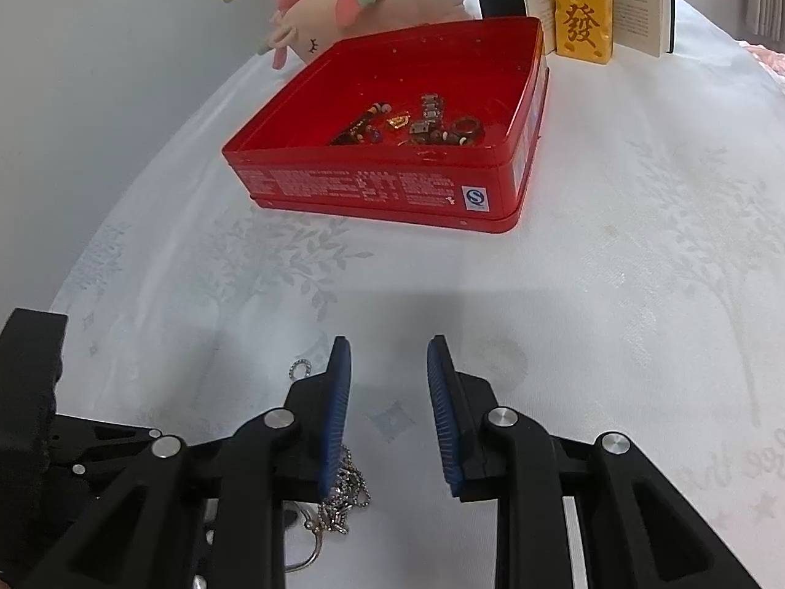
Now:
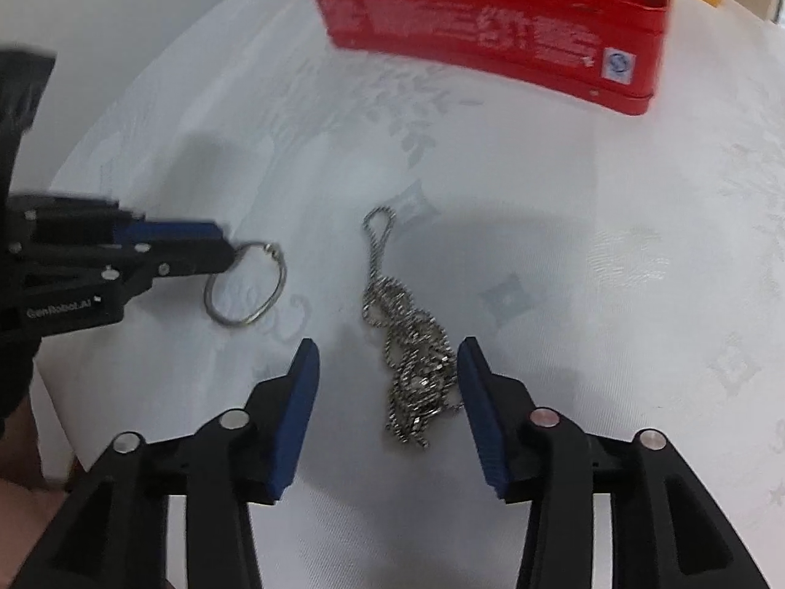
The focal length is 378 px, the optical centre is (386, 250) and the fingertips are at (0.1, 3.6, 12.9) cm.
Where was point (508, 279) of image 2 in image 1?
[393, 406]
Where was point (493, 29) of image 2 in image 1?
[371, 187]
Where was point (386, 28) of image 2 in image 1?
[292, 192]
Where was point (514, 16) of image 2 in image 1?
[382, 176]
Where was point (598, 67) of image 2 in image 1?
[460, 203]
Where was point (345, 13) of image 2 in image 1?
[258, 181]
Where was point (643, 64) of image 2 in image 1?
[496, 193]
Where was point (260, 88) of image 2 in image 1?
[203, 252]
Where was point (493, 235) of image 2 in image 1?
[381, 371]
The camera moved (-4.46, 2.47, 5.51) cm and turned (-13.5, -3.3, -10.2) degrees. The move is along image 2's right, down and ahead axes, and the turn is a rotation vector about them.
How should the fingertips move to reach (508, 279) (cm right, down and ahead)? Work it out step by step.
In image 1: (393, 406)
Lens distortion: small
Corrected for the turn = (393, 406) rotated by (13.5, 3.3, 10.2) degrees = (395, 311)
Shift in x = 395 - 508 = -113 px
Pixels from centre = 395 - 386 = 9 px
Depth = (focal length * move right - pixels from centre * move ahead) / shift = (378 * (-4.46) - 9 * 5.51) / (-113) = (-1685.88 - 49.59) / (-113) = -1735.47 / (-113) = 15.4 cm
Right of the camera ≈ 5.2 cm
Down from the camera ≈ 1.2 cm
Offset = (right, down, depth) - fingertips = (5.2, 1.2, 15.4) - (0.1, 3.6, 12.9) = (5.1, -2.4, 2.5) cm
Between the fingers? no
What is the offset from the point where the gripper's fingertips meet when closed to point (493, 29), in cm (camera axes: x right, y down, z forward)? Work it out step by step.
In image 1: (371, 187)
Lens distortion: too large to triangulate
Depth ≈ 18.2 cm
Right of the camera ≈ 6.1 cm
Down from the camera ≈ -12.5 cm
Offset = (right, down, depth) - fingertips = (6.1, -12.5, 18.2) - (0.1, 3.6, 12.9) = (6.0, -16.1, 5.3) cm
Between the fingers? no
